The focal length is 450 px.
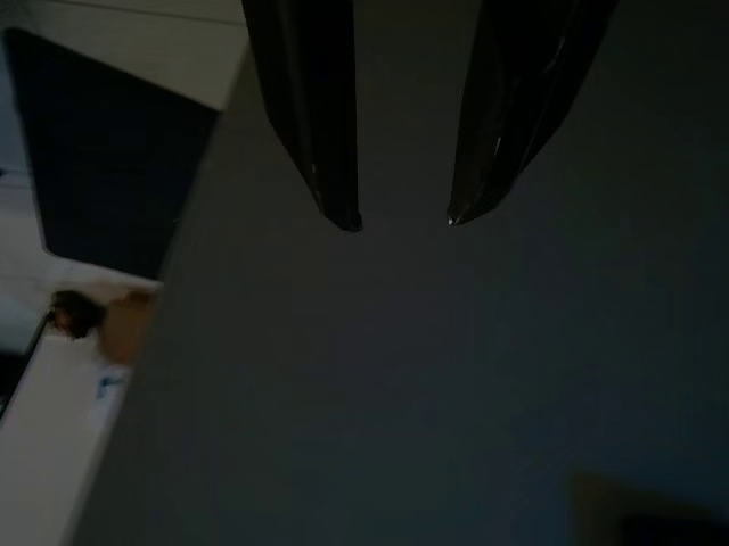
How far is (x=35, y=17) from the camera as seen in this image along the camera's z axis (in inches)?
34.93

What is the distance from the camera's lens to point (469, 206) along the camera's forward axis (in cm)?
10.4

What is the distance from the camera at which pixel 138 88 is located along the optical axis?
0.976 meters

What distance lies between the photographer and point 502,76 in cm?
7.0

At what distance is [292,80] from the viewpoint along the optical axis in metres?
0.070

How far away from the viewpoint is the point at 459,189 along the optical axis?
0.103 metres

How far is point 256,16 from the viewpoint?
0.065 meters
